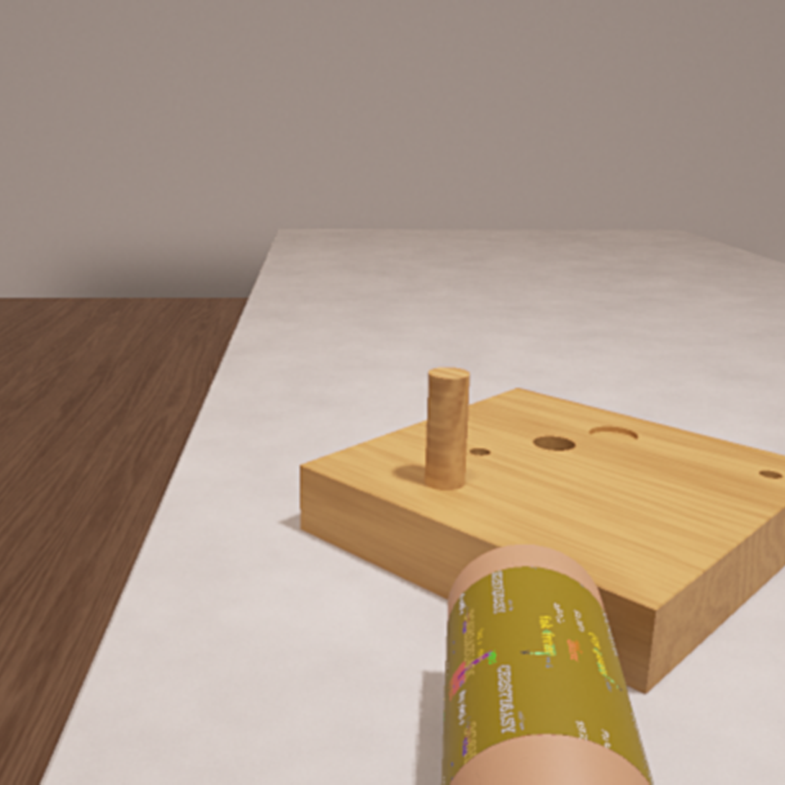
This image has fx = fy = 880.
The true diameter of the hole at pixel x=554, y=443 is 2 centimetres.
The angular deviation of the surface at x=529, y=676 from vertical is 79 deg.
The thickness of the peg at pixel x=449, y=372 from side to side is 2 centimetres.
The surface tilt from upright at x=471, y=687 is 43 deg.
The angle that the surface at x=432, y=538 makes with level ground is 90 deg.
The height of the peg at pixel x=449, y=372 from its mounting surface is 5 centimetres.
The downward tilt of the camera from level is 17 deg.
